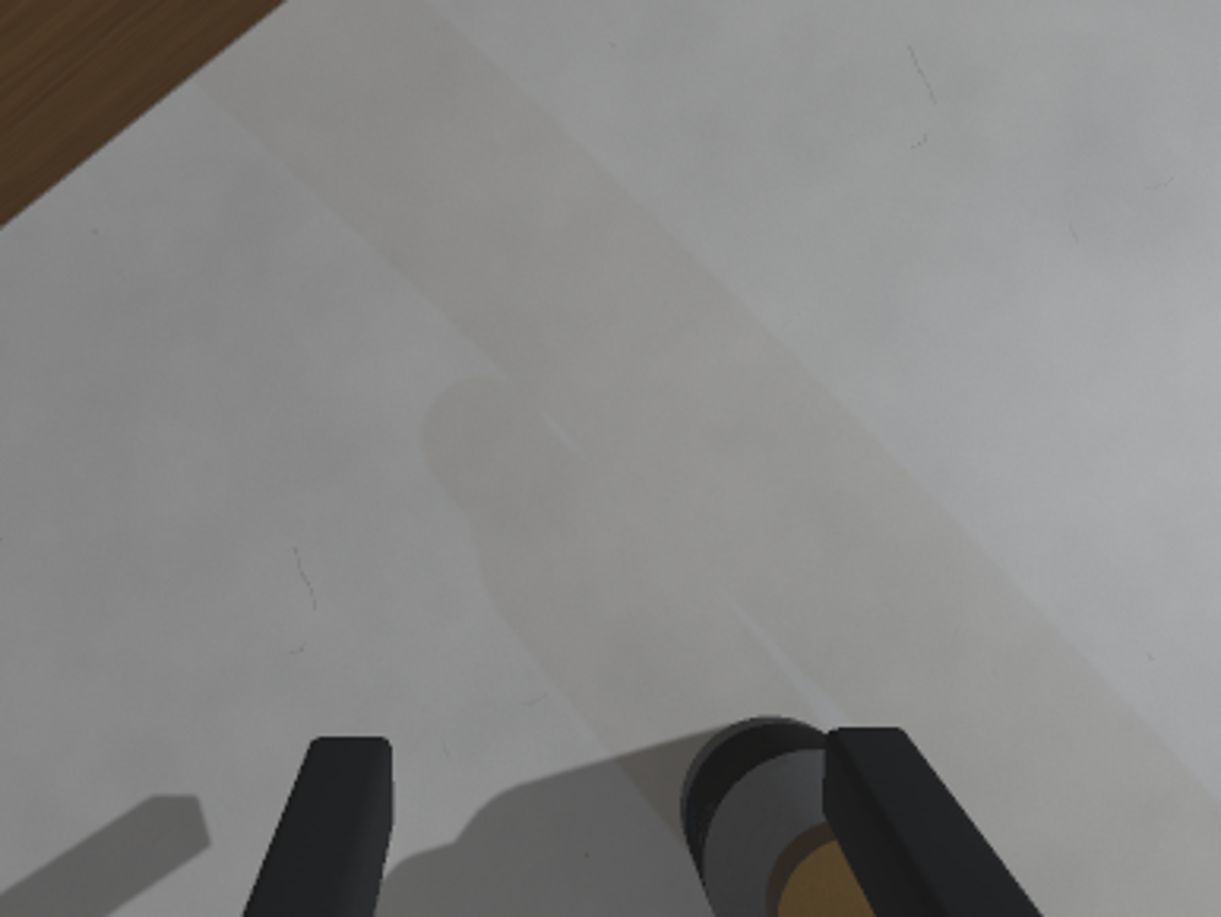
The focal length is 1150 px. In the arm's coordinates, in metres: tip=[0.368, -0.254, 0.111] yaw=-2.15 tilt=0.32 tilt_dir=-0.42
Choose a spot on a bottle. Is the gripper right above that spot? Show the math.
Bottle: pixel (786, 871)
Going straight down, the gripper lands at: (597, 676)
Gap right in the image ≈ 0.031 m
Gap up in the image ≈ -0.025 m
Image right, in the arm's axes = (cos(yaw), sin(yaw)) = (cos(-2.15), sin(-2.15)) = (-0.547, -0.837)
Image up, in the arm's axes = (-sin(yaw), cos(yaw)) = (0.837, -0.547)
Move = gap right · image right + gap up · image up = 0.031 · (-0.547, -0.837) + (-0.025) · (0.837, -0.547) = (-0.038, -0.012) m
Target = tip + move = (0.368, -0.254) + (-0.038, -0.012) = (0.330, -0.266) m
Distance to move = √((-0.038)² + (-0.012)²) = 0.040 m
Lined up (within 0.02 m)? 0.040 ≥ 0.02, so no
